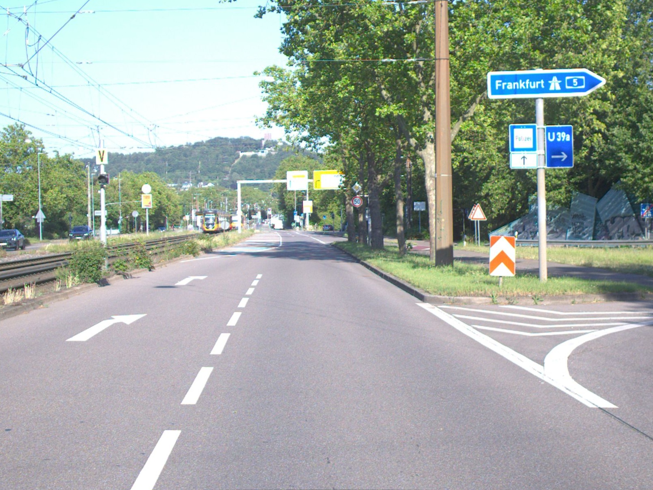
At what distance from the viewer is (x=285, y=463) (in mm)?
9042

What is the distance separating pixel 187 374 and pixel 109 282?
18257 millimetres

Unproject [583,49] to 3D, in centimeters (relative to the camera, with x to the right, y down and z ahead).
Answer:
(754, -570, 4116)

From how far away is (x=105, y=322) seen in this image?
21576 millimetres

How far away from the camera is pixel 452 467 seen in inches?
357

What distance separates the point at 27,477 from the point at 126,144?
28.3 m

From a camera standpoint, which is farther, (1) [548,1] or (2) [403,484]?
(1) [548,1]

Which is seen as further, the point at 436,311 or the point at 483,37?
the point at 483,37

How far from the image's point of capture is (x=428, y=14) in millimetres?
41813

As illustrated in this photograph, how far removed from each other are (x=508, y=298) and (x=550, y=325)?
4.57 metres

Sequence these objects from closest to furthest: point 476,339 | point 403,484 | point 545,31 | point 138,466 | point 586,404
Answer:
point 403,484, point 138,466, point 586,404, point 476,339, point 545,31

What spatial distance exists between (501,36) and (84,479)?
34.6 m

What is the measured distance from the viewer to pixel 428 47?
148 ft

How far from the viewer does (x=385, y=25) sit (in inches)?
1806

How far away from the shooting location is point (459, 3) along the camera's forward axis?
48.3 m

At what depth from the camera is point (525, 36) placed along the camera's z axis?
135ft

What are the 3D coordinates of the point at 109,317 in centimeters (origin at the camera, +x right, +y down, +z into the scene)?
(-348, 116, 2243)

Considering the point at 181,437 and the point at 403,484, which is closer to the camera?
the point at 403,484

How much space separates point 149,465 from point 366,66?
41.0 m

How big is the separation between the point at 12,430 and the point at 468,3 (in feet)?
129

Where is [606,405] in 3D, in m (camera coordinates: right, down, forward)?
(2.44, 1.39, 12.27)

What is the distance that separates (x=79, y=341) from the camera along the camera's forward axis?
18.0m

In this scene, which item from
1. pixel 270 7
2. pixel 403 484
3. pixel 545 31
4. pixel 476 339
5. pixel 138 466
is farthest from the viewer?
pixel 270 7
